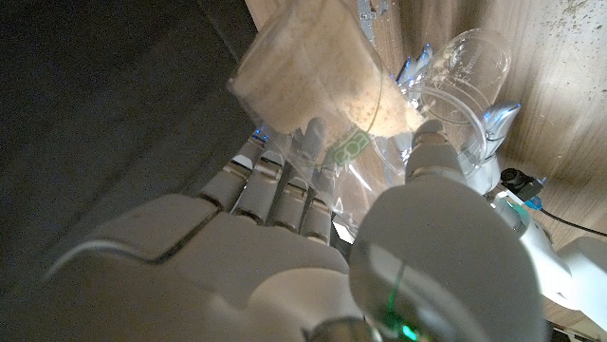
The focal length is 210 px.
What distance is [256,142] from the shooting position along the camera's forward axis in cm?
13.1

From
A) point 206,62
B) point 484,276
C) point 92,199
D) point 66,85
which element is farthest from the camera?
point 206,62

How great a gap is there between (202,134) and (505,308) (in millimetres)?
499

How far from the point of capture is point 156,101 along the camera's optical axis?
1.256 ft

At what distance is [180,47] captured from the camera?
15.59 inches

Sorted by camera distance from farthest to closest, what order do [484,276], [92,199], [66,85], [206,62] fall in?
[206,62] > [92,199] > [66,85] > [484,276]

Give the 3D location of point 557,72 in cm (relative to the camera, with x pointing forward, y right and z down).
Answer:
(26.7, 31.6, -12.3)

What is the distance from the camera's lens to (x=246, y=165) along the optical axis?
0.117m

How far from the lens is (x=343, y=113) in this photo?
10.3 cm

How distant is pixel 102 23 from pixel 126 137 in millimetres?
157

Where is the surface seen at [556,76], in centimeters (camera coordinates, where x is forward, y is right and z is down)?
(26.9, 31.8, -12.0)

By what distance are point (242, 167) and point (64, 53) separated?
390 millimetres

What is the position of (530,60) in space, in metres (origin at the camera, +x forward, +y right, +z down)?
(0.272, 0.288, -0.141)

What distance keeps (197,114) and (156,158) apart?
0.111m

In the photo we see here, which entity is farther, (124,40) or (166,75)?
(166,75)

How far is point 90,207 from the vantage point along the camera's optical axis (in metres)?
0.344

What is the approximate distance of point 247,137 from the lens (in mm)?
528

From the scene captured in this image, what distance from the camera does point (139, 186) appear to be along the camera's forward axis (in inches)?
15.25

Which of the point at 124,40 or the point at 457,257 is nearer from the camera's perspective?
the point at 457,257

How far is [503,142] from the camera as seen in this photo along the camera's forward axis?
36.0 cm

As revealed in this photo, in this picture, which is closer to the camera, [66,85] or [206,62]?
[66,85]

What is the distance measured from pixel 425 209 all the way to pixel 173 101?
1.552 feet

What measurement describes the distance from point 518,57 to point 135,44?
570 mm
